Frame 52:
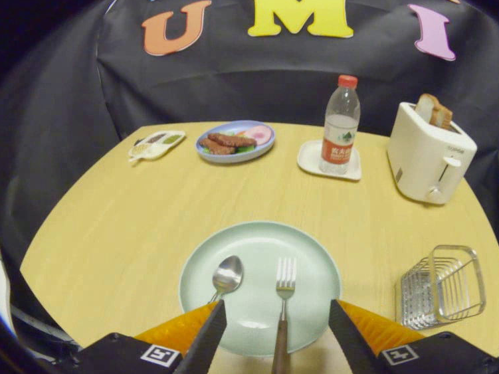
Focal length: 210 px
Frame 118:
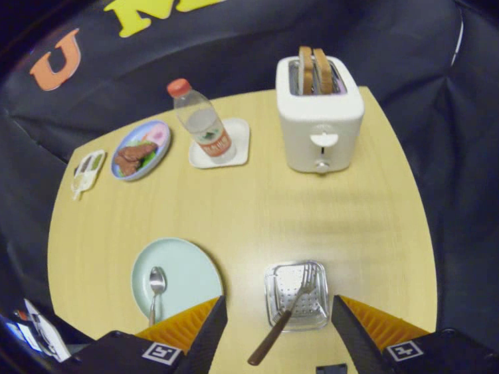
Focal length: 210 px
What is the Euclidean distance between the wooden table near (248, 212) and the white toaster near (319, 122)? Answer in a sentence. I'd say 21.9 cm.
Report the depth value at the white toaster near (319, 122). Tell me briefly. 25.7 cm from the camera.
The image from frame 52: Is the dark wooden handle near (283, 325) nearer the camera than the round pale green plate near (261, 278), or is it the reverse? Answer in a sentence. The closer one is the dark wooden handle.
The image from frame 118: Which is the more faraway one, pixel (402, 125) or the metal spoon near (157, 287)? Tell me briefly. Pixel (402, 125), I'd say.
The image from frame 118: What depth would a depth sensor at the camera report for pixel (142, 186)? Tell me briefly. 48.2 cm.
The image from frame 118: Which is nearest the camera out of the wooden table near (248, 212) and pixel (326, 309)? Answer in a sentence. The closer one is pixel (326, 309).
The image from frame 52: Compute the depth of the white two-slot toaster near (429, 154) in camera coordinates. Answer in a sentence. Its depth is about 25.5 cm.
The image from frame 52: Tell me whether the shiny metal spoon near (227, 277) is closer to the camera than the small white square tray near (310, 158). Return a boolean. True
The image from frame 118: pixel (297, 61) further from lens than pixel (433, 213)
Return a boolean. False
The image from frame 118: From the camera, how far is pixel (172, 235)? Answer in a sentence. It's about 39.7 cm away.
